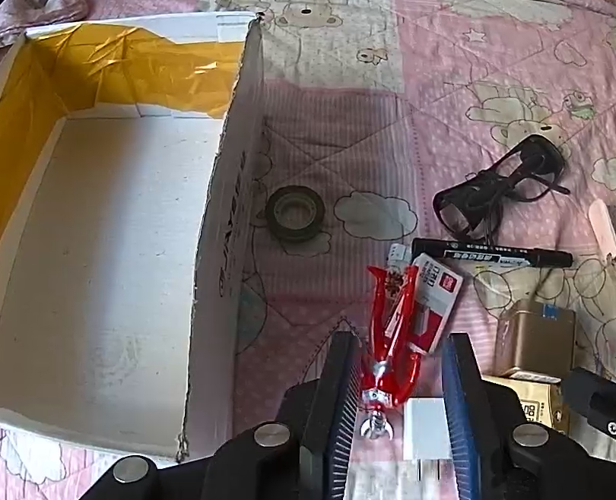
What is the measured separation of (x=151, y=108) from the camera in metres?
0.426

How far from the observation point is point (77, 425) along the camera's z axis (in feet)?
1.001

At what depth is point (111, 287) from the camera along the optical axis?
0.355 m

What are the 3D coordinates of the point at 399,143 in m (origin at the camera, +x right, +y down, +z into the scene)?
(0.083, -0.098, 0.415)

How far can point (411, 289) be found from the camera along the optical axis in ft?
1.040

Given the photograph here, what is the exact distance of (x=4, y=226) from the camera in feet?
1.162

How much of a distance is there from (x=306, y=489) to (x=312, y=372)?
25.5 cm

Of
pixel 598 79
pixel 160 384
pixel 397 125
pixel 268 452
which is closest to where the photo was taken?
pixel 268 452

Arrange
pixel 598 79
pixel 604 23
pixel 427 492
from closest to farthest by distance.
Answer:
pixel 427 492
pixel 598 79
pixel 604 23

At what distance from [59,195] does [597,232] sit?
50.0 centimetres

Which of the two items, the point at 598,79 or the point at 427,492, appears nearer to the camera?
the point at 427,492

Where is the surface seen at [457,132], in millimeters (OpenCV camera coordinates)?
(142, -114, 423)

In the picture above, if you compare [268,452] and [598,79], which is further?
[598,79]

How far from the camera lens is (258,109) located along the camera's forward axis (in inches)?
14.31

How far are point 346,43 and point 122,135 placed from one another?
0.860 ft

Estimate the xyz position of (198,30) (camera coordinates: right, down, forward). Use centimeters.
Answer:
(-9.4, -17.2, 33.9)

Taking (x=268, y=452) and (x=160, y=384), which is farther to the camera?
(x=160, y=384)

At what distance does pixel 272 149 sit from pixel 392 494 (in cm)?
30.2

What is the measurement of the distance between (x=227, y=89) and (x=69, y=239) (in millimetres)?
193

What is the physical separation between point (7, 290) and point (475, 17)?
606mm

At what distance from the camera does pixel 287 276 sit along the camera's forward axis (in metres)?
0.359

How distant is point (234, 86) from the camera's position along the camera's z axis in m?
0.282

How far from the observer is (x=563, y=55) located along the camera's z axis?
0.488 m
